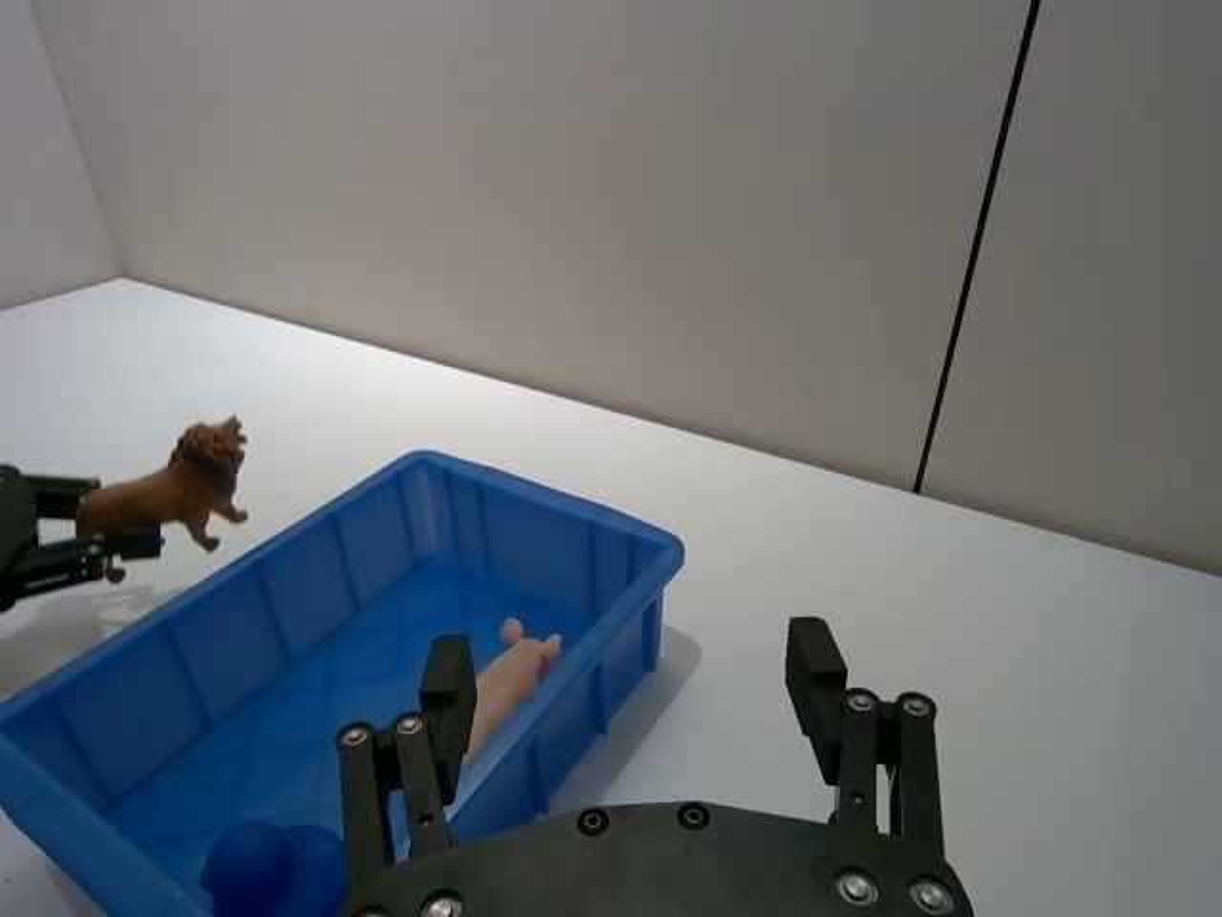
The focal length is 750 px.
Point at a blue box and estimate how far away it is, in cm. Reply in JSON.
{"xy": [556, 556], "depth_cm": 40.8}
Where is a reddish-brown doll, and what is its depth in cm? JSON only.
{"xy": [174, 495], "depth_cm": 39.0}
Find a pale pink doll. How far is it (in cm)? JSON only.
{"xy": [501, 692], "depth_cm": 31.6}
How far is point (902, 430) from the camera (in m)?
0.52
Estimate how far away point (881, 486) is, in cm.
52.9
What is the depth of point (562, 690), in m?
0.29
